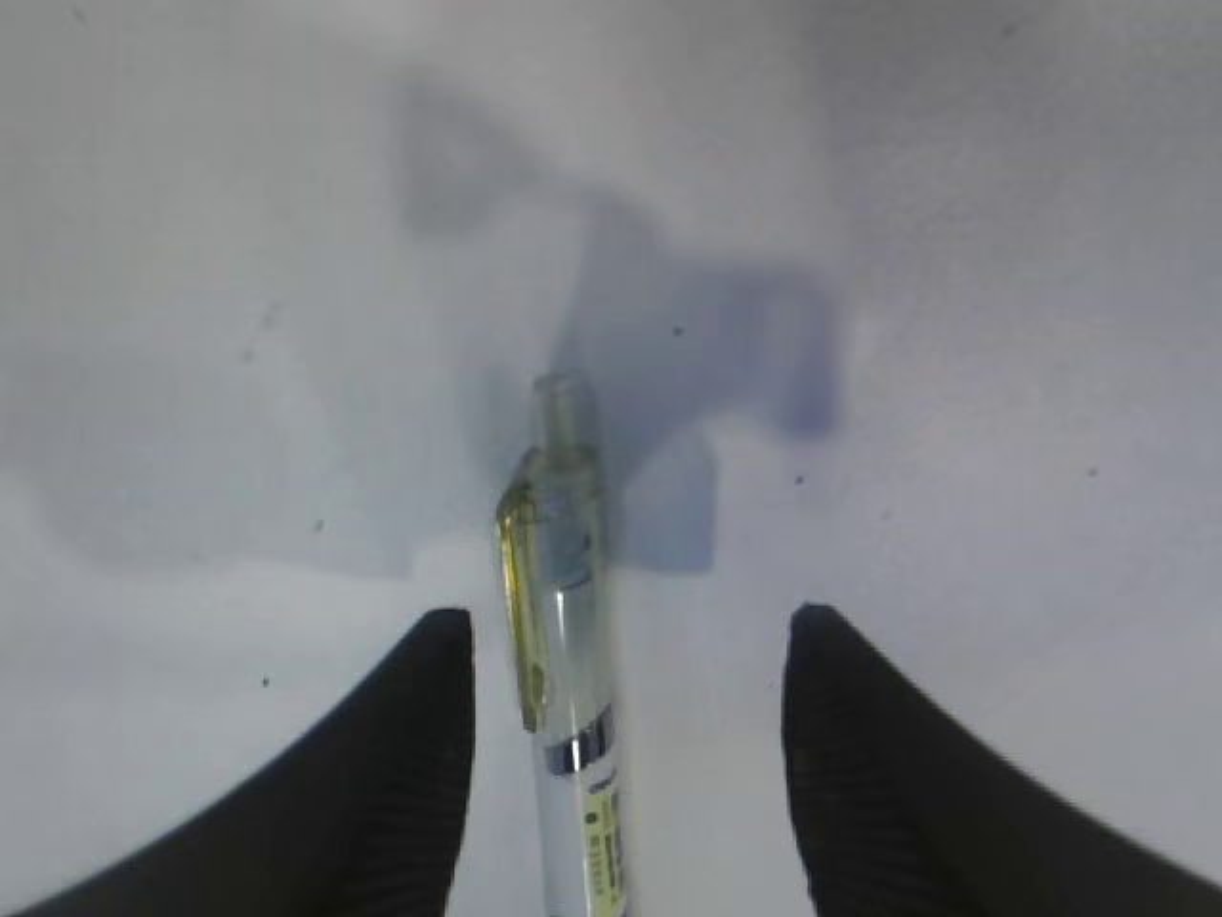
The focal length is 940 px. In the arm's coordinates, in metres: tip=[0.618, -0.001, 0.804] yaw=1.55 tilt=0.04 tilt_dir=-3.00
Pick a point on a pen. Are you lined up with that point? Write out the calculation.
Pen: at (568, 652)
Spot straight below the gripper: (628, 578)
Offset right in the image ≈ -0.009 m
Offset up in the image ≈ -0.008 m
Image right, in the arm's axes = (cos(yaw), sin(yaw)) = (cos(1.55), sin(1.55)) = (0.021, 1.000)
Image up, in the arm's axes = (-sin(yaw), cos(yaw)) = (-1.000, 0.021)
Move = offset right * image right + offset up * image up = -0.009 * (0.021, 1.000) + (-0.008) * (-1.000, 0.021) = (0.008, -0.009) m
Target = tip + move = (0.618, -0.001) + (0.008, -0.009) = (0.626, -0.010) m
Length of the move = sqrt(0.008^2 + (-0.009)^2) = 0.012 m
Lined up (within 0.02 m)? 0.012 < 0.02, so yes
